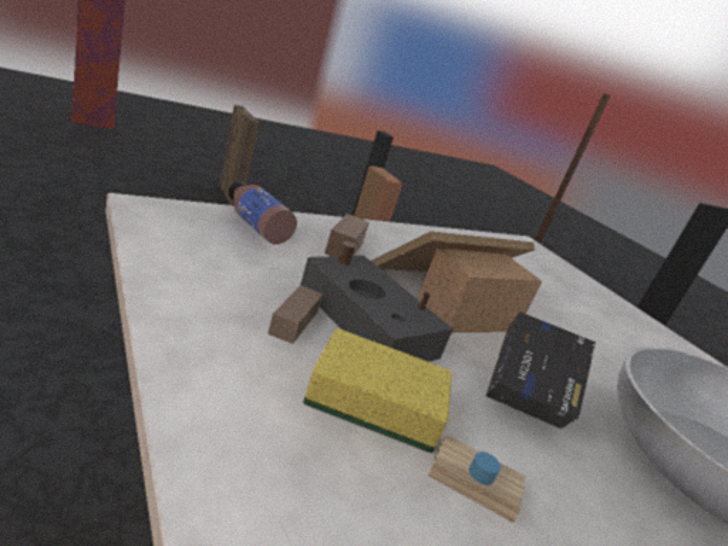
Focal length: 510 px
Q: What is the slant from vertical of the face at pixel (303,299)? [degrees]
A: 90
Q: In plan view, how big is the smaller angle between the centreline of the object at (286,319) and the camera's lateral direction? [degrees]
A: 75
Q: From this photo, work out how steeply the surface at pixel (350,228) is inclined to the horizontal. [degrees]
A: 1
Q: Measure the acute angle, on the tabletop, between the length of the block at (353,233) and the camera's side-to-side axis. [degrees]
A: 77
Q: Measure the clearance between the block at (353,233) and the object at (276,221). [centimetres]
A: 4.5
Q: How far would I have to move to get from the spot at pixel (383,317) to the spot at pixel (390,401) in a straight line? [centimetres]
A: 11.9
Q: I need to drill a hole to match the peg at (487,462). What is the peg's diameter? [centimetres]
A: 2.0
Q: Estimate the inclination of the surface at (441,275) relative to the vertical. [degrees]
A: 0
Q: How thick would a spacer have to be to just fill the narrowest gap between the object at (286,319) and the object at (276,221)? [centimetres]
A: 14.0
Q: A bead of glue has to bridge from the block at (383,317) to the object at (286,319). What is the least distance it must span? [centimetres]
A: 0.9
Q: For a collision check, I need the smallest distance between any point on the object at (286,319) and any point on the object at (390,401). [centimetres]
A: 3.4
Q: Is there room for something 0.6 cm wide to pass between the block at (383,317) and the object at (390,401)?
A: yes
